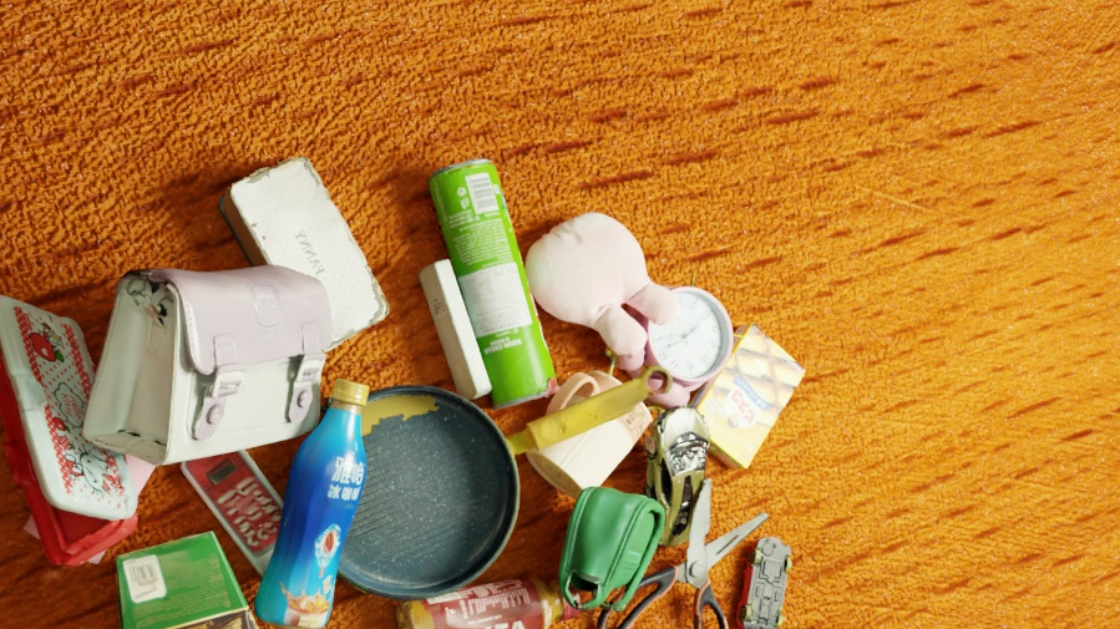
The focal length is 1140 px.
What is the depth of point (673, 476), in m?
1.154
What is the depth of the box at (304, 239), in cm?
104.5
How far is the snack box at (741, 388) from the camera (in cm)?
124.6
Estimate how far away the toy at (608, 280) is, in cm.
115.1
